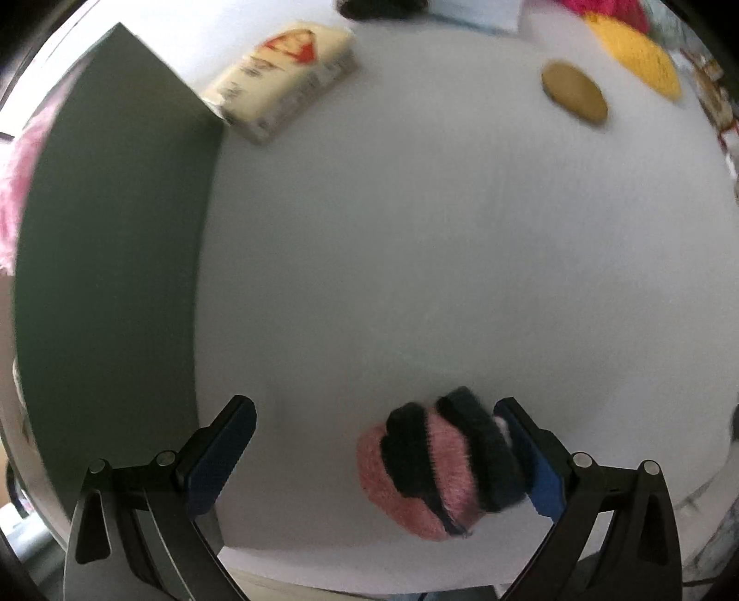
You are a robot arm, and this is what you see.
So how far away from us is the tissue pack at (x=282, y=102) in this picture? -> 9.1 centimeters
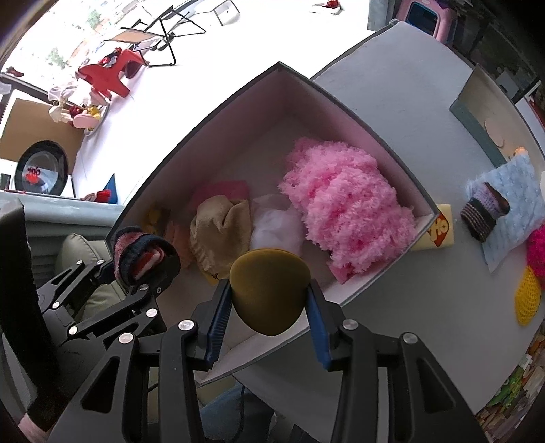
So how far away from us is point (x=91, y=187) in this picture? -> 112.8 centimeters
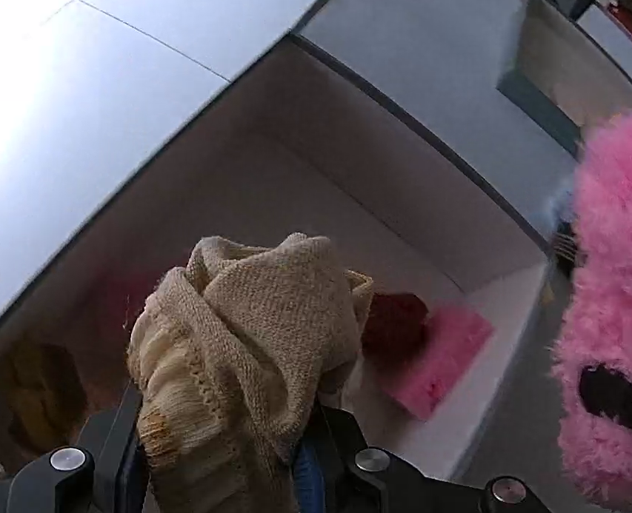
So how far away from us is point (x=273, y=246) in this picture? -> 28.0 centimeters
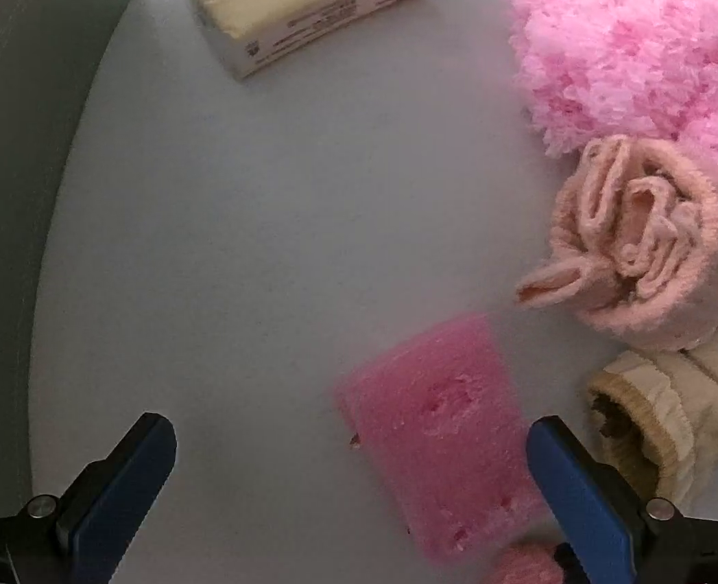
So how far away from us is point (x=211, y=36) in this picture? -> 11.4 centimeters
